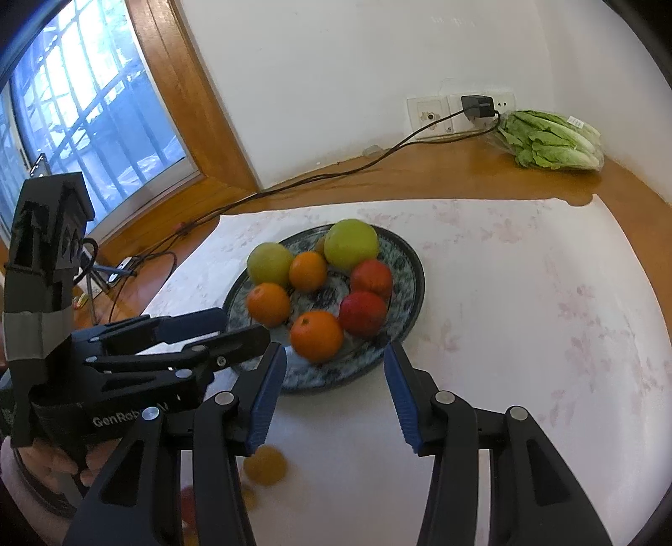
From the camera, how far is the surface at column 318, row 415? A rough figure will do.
About 148 mm.
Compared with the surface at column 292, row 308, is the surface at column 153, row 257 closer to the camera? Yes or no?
no
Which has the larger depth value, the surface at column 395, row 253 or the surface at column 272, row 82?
The surface at column 272, row 82, by depth.
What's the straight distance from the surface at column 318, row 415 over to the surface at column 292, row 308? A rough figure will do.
Around 95 mm, point to point.
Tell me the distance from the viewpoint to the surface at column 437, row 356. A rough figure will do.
Maybe 153 mm.
